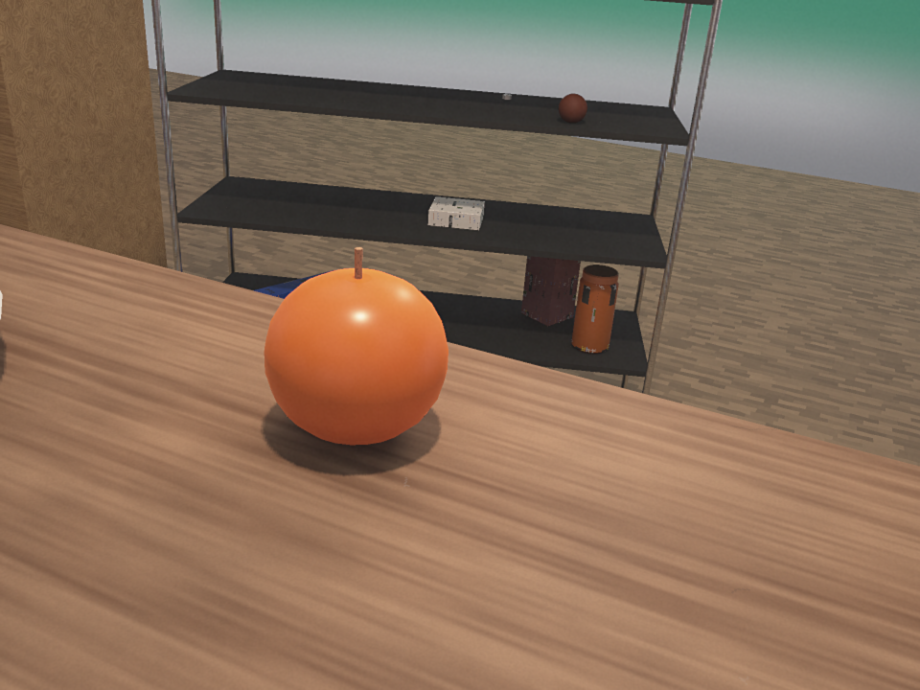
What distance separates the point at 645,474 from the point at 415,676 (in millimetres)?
117

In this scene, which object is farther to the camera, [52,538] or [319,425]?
[319,425]

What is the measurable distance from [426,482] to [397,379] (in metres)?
0.04

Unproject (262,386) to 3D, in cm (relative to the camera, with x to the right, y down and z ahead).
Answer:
(-7.5, 1.6, 32.7)

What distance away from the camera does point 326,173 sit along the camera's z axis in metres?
3.77

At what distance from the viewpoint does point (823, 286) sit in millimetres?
2925

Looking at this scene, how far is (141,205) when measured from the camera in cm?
194.3

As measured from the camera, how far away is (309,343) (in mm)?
265

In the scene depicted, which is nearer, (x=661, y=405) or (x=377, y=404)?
(x=377, y=404)

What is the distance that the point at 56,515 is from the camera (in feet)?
0.83

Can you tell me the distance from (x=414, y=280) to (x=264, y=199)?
4.164ft

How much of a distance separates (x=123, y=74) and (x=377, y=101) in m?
0.76

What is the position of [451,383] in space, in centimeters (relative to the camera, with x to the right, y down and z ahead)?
(-0.3, 1.5, 33.9)

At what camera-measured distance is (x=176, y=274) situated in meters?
0.42

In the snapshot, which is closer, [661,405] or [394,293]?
[394,293]

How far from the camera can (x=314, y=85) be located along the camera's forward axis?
1428 mm

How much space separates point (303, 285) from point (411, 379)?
0.163 ft

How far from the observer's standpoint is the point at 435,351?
0.914 feet

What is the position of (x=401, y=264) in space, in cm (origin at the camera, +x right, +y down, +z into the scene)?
(-19.5, -26.8, 285.3)

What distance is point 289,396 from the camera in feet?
0.89

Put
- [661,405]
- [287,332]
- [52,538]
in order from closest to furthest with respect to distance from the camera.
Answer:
1. [52,538]
2. [287,332]
3. [661,405]

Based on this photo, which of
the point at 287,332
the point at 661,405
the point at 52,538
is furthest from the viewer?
the point at 661,405
